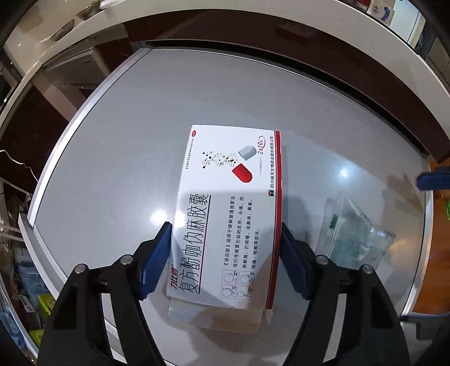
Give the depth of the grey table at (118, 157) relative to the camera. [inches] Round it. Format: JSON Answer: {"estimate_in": 6}
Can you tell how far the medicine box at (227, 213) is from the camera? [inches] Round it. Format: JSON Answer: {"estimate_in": 4}
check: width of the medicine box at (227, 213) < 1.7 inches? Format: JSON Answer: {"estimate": false}
